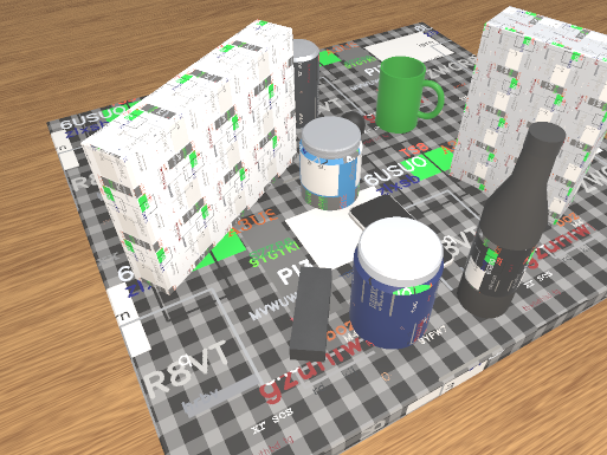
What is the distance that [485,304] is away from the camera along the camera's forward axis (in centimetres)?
55.6

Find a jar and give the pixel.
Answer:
(394, 281)

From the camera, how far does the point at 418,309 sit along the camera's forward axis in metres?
0.496

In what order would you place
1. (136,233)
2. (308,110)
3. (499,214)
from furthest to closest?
(308,110), (136,233), (499,214)

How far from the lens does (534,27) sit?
0.577m

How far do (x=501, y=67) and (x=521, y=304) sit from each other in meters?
0.277

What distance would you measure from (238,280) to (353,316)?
151 millimetres

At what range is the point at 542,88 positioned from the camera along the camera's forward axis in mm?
582

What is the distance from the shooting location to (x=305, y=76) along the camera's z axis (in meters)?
0.763

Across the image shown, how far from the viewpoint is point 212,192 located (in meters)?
0.607

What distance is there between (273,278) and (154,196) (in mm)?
177

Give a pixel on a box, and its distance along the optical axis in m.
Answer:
[541,88], 0.583 m

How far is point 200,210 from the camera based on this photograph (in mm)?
599

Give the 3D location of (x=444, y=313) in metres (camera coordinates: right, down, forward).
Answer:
(0.159, 0.098, 0.579)

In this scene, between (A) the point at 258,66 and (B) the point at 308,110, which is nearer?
(A) the point at 258,66

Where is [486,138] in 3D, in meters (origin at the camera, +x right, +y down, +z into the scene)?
(0.239, -0.116, 0.669)

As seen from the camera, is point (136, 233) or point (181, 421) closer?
point (181, 421)

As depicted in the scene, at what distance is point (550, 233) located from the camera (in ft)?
2.172

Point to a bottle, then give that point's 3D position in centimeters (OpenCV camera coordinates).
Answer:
(510, 226), at (19.2, -0.1, 47.5)

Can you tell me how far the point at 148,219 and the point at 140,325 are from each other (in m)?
0.132
